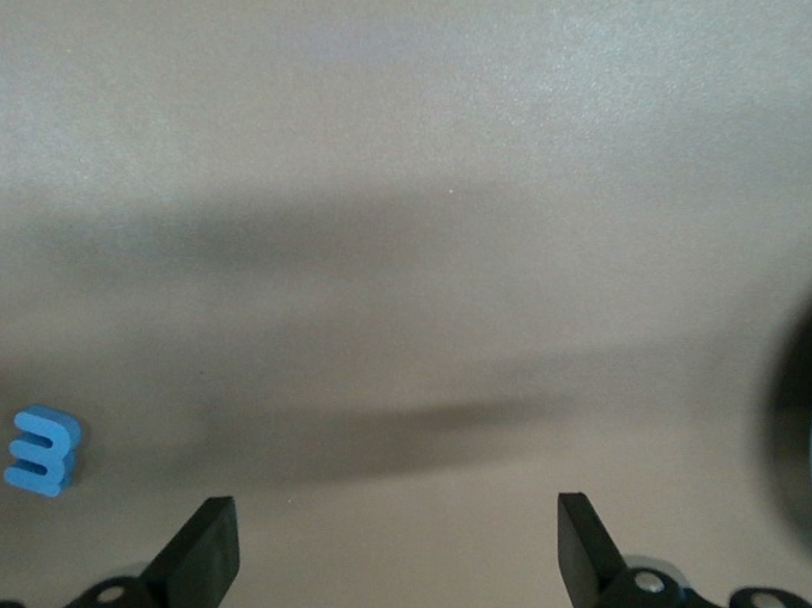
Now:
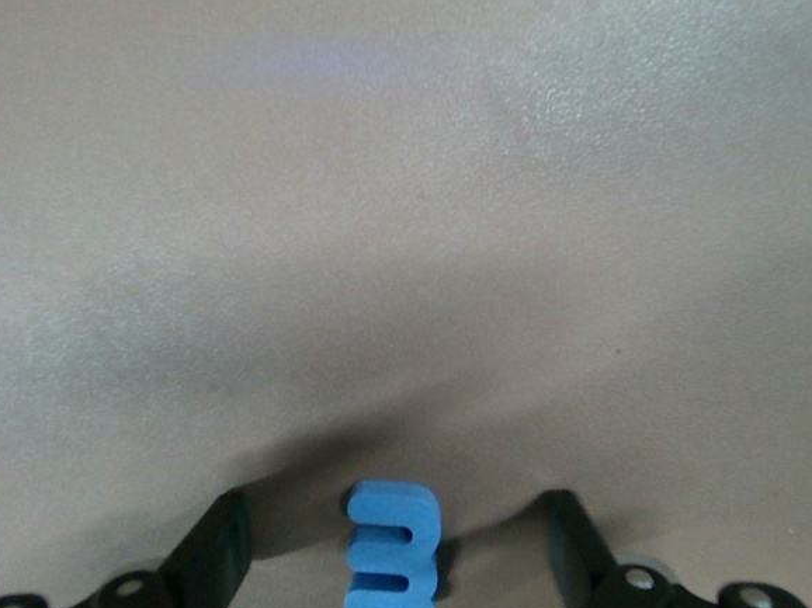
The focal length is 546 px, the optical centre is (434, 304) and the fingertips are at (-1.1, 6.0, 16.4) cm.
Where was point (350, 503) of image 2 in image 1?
[16, 415]
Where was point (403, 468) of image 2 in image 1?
[59, 403]
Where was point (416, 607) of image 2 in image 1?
[49, 486]
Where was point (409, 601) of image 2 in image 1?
[45, 481]
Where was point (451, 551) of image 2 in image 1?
[83, 459]
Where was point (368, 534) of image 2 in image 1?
[25, 437]
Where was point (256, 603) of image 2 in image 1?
out of view
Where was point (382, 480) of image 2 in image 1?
[44, 407]
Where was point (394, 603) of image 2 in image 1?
[36, 480]
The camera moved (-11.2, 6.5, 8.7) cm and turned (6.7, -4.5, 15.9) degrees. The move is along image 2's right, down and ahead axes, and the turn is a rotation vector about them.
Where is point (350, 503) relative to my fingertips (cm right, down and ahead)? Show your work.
In image 1: (16, 415)
Lens distortion: small
Without the rotation = (16, 415) rotated by (-6.7, 4.5, -15.9) degrees = (118, 580)
Shift in x = 118 - 350 = -232 px
Pixels from centre = 118 - 434 = -316 px
Depth = (focal length * move right - pixels from centre * move ahead) / shift = (546 * (-11.2) - (-316) * 8.7) / (-232) = (-6115.2 - (-2749.2)) / (-232) = -3366 / (-232) = 14.5 cm
Right of the camera = (x - centre x) * depth / focal length = (350 - 434) * 14.5 / 546 = -2.2 cm
Down from the camera = (y - centre y) * depth / focal length = (503 - 304) * 14.5 / 546 = 5.3 cm
Offset = (right, down, depth) - fingertips = (-2.2, 5.3, 14.5) - (-1.1, 6.0, 16.4) = (-1.1, -0.7, -1.9) cm
Between the fingers? yes
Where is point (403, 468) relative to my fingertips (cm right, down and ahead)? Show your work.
In image 1: (59, 403)
Lens distortion: small
Without the rotation = (59, 403) rotated by (-6.7, 4.5, -15.9) degrees = (155, 557)
Shift in x = 155 - 403 = -248 px
Pixels from centre = 155 - 434 = -279 px
Depth = (focal length * move right - pixels from centre * move ahead) / shift = (546 * (-11.2) - (-279) * 8.7) / (-248) = (-6115.2 - (-2427.3)) / (-248) = -3687.9 / (-248) = 14.9 cm
Right of the camera = (x - centre x) * depth / focal length = (403 - 434) * 14.9 / 546 = -0.8 cm
Down from the camera = (y - centre y) * depth / focal length = (468 - 304) * 14.9 / 546 = 4.5 cm
Offset = (right, down, depth) - fingertips = (-0.8, 4.5, 14.9) - (-1.1, 6.0, 16.4) = (0.3, -1.5, -1.5) cm
Between the fingers? maybe
